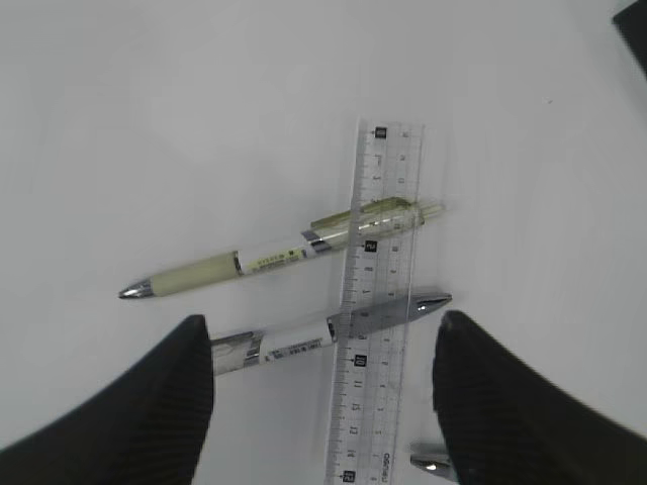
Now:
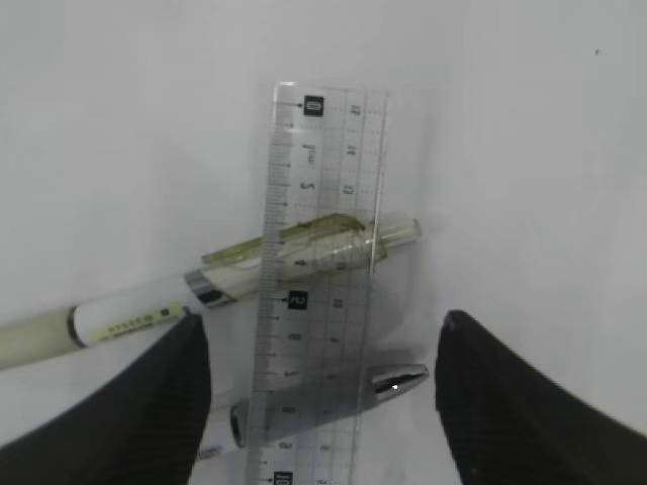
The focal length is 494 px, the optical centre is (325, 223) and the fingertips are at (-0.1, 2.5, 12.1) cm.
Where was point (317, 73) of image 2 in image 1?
[383, 113]
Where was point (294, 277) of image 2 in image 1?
[369, 232]
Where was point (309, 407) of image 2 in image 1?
[377, 313]
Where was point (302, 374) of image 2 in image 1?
[373, 292]
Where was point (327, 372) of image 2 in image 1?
[388, 292]
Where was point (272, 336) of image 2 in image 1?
[354, 268]
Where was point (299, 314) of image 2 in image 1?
[371, 255]
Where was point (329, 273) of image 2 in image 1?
[389, 231]
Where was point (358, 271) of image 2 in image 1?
[407, 230]
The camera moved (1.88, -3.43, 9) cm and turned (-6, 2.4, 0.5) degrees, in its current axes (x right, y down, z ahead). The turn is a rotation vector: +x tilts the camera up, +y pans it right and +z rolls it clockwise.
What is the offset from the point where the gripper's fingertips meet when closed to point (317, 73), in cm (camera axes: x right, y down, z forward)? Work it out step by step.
In image 1: (383, 113)
Lens distortion: small
Corrected for the turn = (383, 113) rotated by (6, -2.4, -0.5) degrees = (362, 57)
Parallax in x = 362 − 317 = 45 px
Pixels from centre = 362 − 325 = 37 px
Depth = (focal length × move right − pixels from centre × move ahead) ÷ parallax = (494 × 1.88 − 37 × 9) ÷ 45 = (928.72 − 333) ÷ 45 = 595.72 ÷ 45 = 13.2 cm
Right of the camera = (x − centre x) × depth ÷ focal length = (317 − 325) × 13.2 ÷ 494 = -0.2 cm
Down from the camera = (y − centre y) × depth ÷ focal length = (73 − 223) × 13.2 ÷ 494 = -4.0 cm
Offset = (right, down, depth) − fingertips = (-0.2, -4.0, 13.2) − (-0.1, 2.5, 12.1) = (-0.1, -6.5, 1.1) cm
Would closing now pinch that exact spot? no
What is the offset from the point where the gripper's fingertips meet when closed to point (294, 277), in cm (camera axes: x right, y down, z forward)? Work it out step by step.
In image 1: (369, 232)
Lens distortion: small
Corrected for the turn = (369, 232) rotated by (6, -2.4, -0.5) degrees = (348, 180)
Parallax in y = 180 − 277 = -97 px
Pixels from centre = 180 − 223 = -43 px
Depth = (focal length × move down − pixels from centre × move ahead) ÷ parallax = (494 × (-3.43) − (-43) × 9) ÷ (-97) = (-1694.42 − (-387)) ÷ (-97) = -1307.42 ÷ (-97) = 13.5 cm
Right of the camera = (x − centre x) × depth ÷ focal length = (294 − 325) × 13.5 ÷ 494 = -0.8 cm
Down from the camera = (y − centre y) × depth ÷ focal length = (277 − 223) × 13.5 ÷ 494 = 1.5 cm
Offset = (right, down, depth) − fingertips = (-0.8, 1.5, 13.5) − (-0.1, 2.5, 12.1) = (-0.7, -1.0, 1.4) cm
Would closing now pinch that exact spot? no
